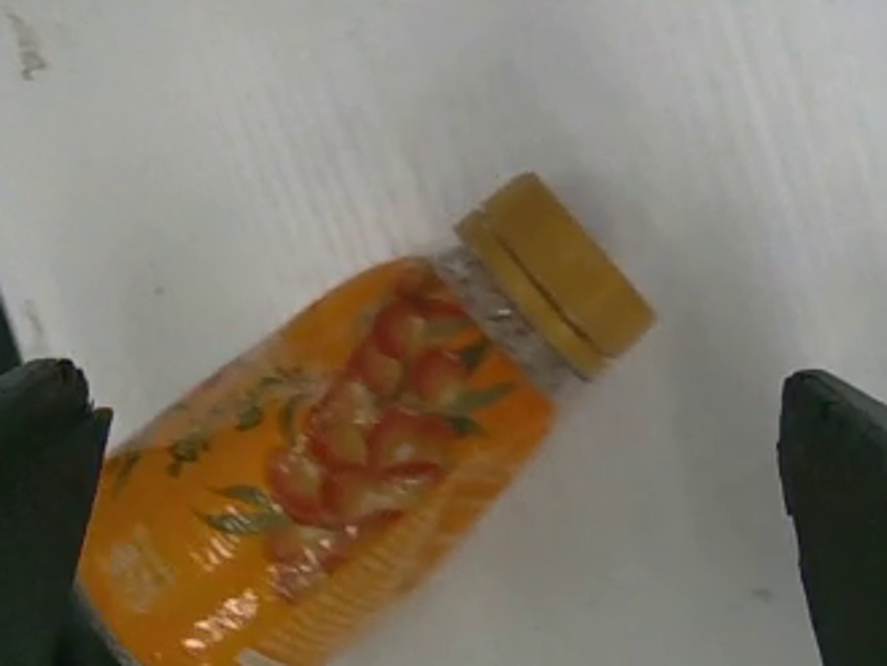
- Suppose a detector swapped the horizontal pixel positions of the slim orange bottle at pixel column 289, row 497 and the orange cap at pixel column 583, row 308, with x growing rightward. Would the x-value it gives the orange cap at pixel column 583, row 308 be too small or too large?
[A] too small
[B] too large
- [A] too small
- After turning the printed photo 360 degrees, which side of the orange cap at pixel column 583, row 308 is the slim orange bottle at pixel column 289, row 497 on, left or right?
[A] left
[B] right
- [A] left
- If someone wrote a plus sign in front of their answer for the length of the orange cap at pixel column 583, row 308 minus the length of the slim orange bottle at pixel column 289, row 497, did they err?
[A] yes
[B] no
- [A] yes
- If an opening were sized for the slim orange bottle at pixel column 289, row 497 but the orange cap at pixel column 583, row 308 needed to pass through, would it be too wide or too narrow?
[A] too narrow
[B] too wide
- [B] too wide
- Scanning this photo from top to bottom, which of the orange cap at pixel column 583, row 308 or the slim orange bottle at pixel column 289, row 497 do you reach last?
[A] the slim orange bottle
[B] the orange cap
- [A] the slim orange bottle
